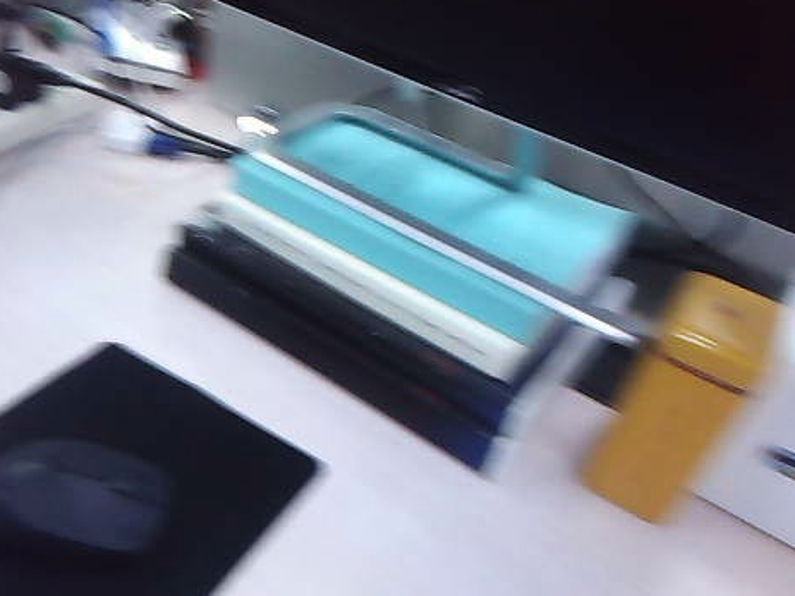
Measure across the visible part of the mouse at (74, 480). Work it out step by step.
Real size ~ 5.5 cm
Edges: (61, 548), (83, 442)
Apparent size = sqrt((83 - 61)**2 + (548 - 442)**2) = 108 px
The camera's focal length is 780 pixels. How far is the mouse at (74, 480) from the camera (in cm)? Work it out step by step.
Depth = focal length * real size / apparent size = 780 * 5.5 / 108 = 39.7 cm
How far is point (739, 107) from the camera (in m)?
0.428
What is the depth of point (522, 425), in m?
0.545
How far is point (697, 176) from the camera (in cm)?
45.7
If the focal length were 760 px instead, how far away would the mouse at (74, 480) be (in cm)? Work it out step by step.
Depth = focal length * real size / apparent size = 760 * 5.5 / 108 = 38.7 cm
